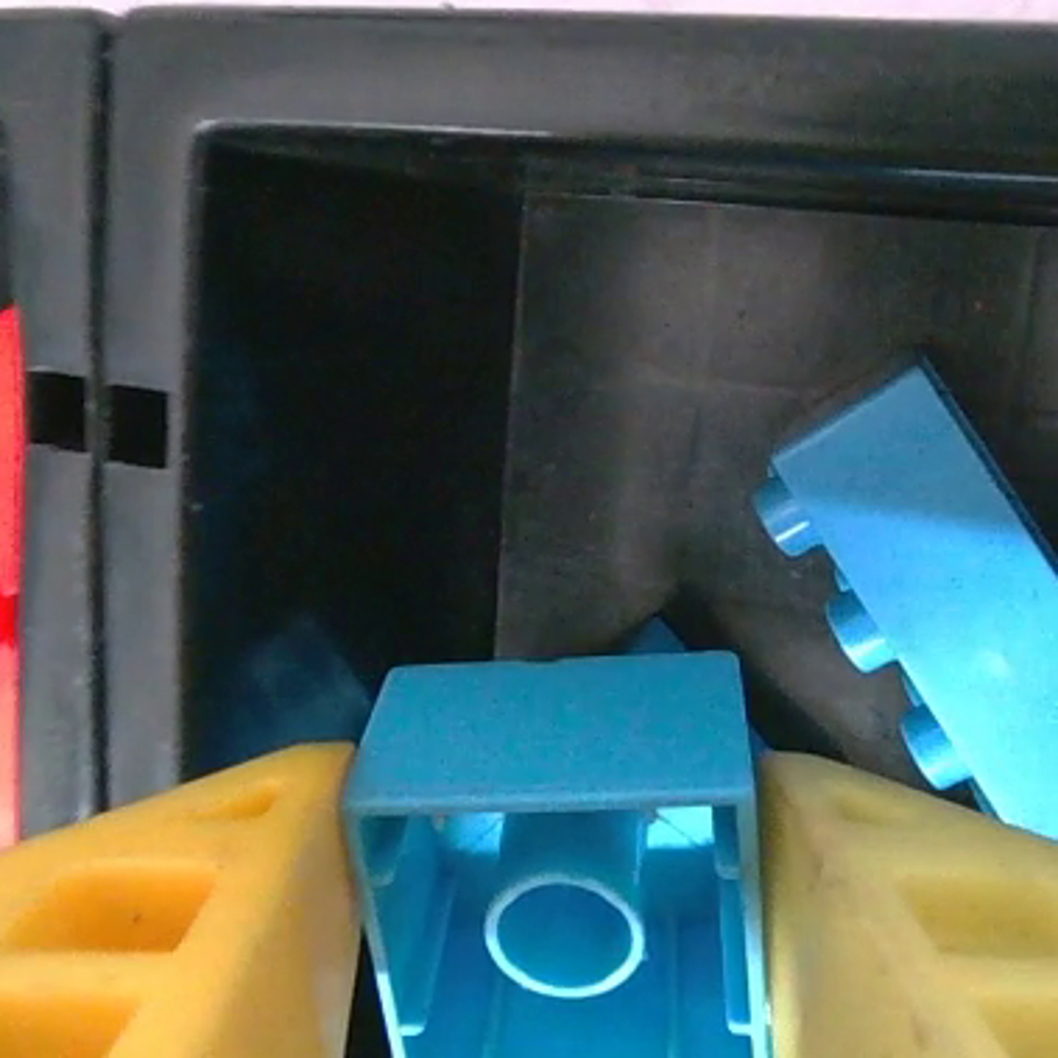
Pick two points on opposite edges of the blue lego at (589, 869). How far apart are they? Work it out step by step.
Actual size: about 3.0 cm
Endpoints: (358, 880), (757, 862)
Size in the image = sqrt((757 - 358)^2 + (880 - 862)^2) = 399 px
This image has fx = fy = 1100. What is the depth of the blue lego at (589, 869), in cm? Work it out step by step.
Depth = focal length * actual size / size in the image = 1100 * 3.0 / 399 = 8.3 cm
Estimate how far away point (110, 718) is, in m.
0.100
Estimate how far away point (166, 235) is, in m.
0.091
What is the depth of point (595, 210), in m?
0.156
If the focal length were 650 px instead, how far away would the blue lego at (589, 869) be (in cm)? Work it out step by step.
Depth = focal length * actual size / size in the image = 650 * 3.0 / 399 = 4.9 cm
